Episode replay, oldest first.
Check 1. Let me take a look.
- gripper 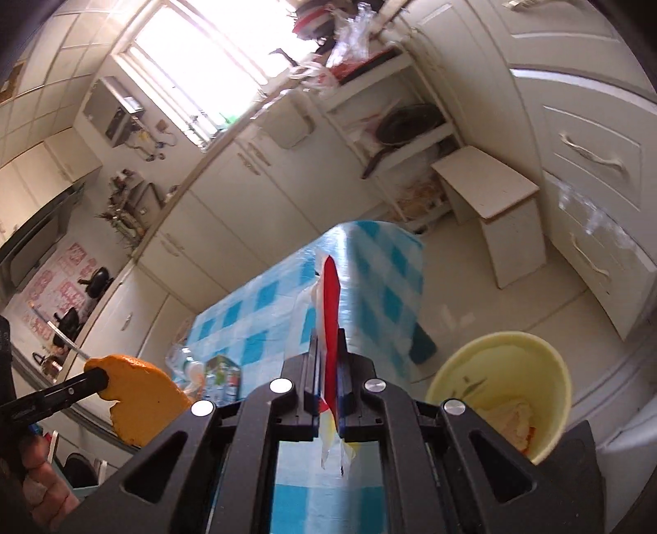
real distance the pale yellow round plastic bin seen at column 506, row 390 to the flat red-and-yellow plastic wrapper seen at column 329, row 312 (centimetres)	47.9
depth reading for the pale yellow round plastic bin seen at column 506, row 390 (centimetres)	36.2
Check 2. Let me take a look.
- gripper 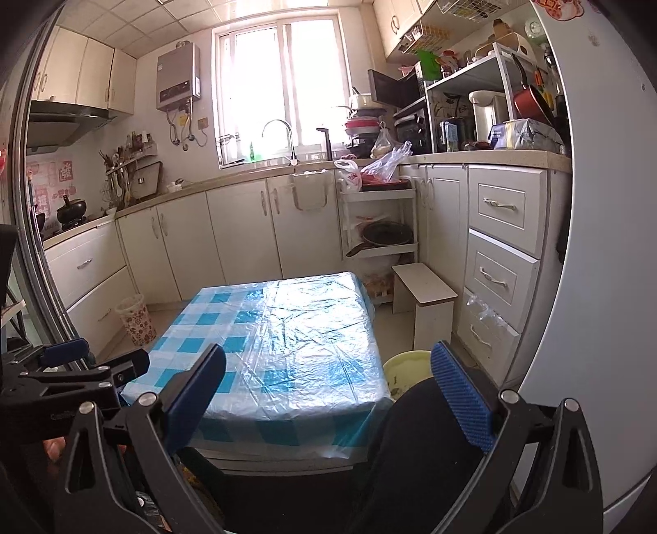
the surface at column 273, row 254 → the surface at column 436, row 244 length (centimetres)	88.1
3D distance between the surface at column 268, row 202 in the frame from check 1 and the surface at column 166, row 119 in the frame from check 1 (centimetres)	112.4
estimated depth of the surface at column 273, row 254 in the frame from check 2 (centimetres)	142.7
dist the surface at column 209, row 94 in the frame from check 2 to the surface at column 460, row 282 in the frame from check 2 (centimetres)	210.4
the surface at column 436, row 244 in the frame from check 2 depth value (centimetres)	104.6
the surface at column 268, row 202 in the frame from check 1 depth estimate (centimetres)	112.1
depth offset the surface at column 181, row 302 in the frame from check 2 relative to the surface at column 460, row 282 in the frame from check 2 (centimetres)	62.4
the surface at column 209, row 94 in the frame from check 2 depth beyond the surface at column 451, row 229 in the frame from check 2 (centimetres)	53.8
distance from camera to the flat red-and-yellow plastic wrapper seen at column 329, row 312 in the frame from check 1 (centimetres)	9.8
